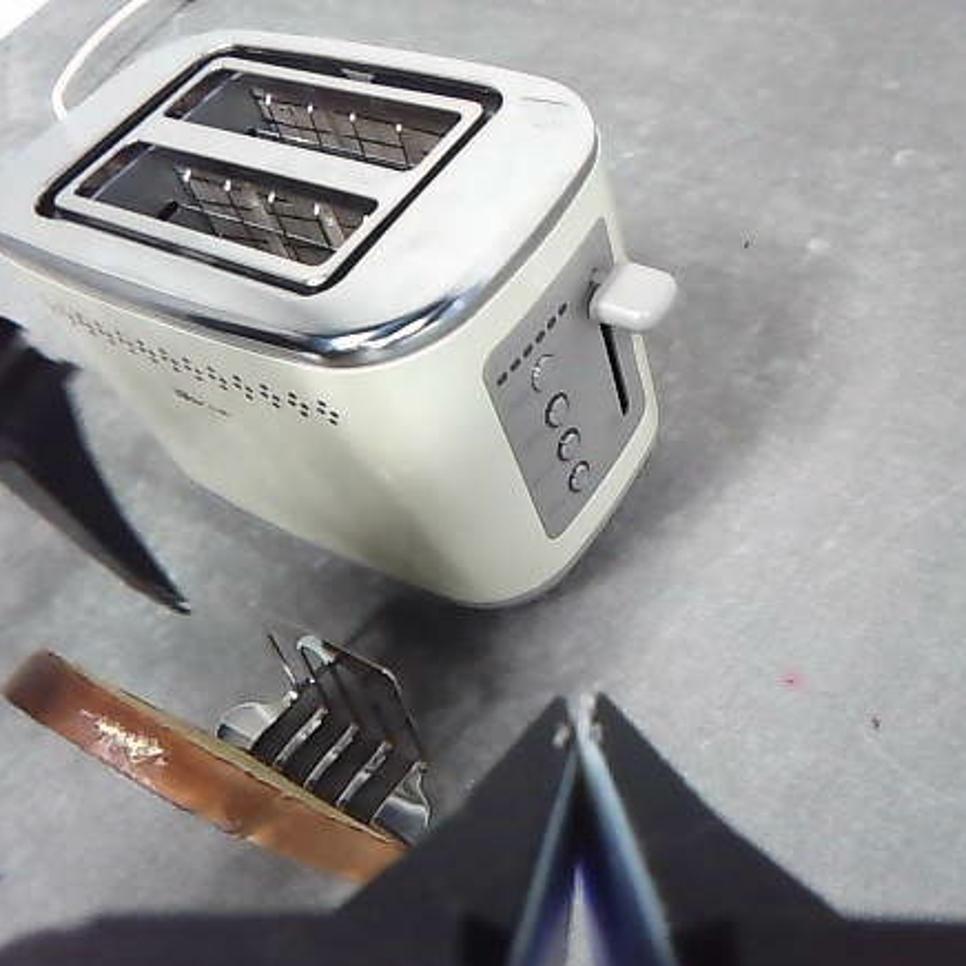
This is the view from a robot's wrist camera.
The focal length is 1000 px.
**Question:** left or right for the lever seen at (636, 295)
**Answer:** right

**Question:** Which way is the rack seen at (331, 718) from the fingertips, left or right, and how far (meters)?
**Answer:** left: 0.109 m

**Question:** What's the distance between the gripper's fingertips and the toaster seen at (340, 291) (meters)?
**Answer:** 0.242 m

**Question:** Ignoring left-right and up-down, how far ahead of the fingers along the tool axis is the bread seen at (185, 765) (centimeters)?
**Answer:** 13.3 cm

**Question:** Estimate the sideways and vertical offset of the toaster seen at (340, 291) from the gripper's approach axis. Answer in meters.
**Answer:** left: 0.079 m / up: 0.026 m

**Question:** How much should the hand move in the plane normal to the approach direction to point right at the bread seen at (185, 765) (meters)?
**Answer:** left: 0.111 m / down: 0.091 m

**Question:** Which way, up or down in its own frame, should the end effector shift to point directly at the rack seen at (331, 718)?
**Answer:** down

